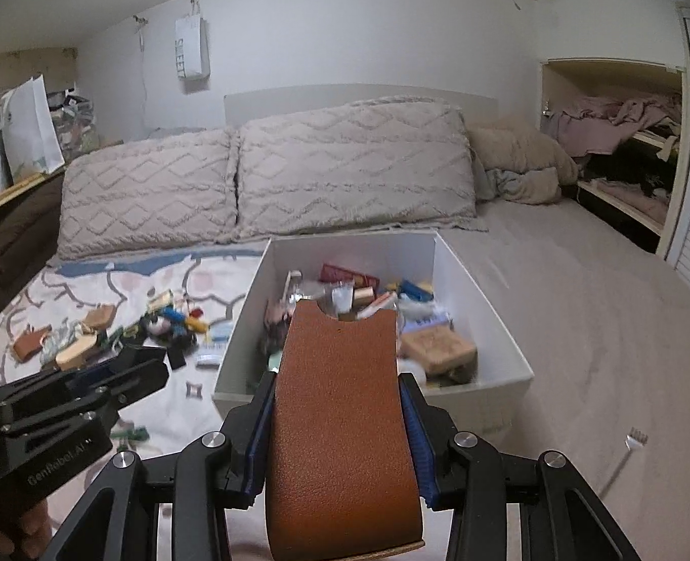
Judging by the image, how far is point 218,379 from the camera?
225 mm

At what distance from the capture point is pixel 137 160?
0.748m

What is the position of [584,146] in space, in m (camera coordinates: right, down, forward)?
(0.884, -0.512, 0.824)

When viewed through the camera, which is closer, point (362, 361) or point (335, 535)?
point (335, 535)

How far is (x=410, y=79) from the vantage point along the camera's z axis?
106.2cm

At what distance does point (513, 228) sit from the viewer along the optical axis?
0.770m

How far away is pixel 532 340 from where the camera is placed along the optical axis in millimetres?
407

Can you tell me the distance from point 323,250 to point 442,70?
3.578 feet

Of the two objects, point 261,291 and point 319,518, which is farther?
point 261,291

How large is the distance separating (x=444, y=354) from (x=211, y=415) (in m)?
0.268

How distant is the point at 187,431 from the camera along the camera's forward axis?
288 mm

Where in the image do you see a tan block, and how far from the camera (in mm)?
(440, 350), 316 mm

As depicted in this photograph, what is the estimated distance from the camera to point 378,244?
477 mm

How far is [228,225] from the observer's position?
2.582 feet

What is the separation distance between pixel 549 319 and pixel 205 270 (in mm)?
626

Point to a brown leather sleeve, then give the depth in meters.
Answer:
[337, 408], 0.095 meters

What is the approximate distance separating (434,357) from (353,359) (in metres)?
0.214

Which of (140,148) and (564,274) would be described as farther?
(140,148)

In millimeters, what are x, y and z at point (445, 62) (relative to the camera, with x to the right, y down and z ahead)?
(417, -908, 1015)
